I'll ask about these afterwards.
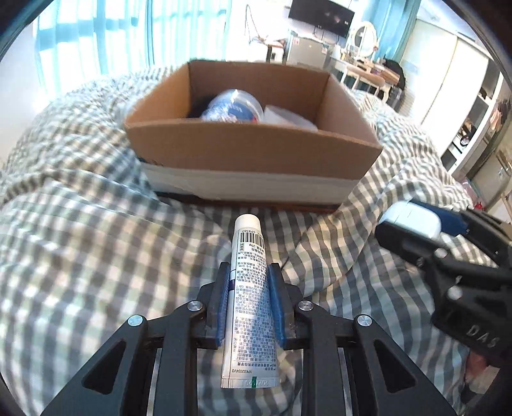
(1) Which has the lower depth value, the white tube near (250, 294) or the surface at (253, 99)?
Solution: The white tube near (250, 294).
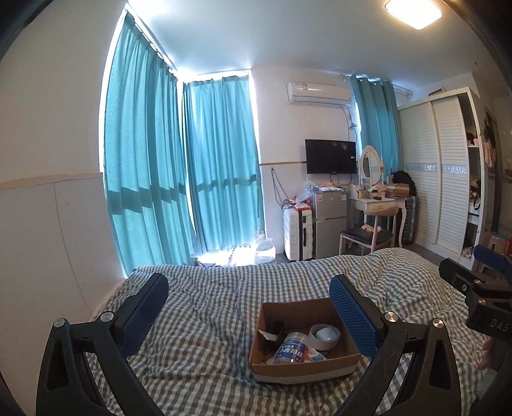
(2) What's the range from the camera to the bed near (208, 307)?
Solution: 58.3 centimetres.
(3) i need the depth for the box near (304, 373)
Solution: 28.1 centimetres.
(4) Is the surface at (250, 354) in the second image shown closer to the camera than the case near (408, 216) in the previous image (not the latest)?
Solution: No.
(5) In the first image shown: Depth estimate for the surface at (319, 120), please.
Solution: 27.5 centimetres.
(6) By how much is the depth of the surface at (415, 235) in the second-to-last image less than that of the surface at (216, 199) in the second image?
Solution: 244.0 centimetres.
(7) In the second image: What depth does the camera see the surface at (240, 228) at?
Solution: 262.2 centimetres.
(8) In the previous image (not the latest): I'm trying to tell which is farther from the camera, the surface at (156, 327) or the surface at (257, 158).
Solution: The surface at (257, 158).
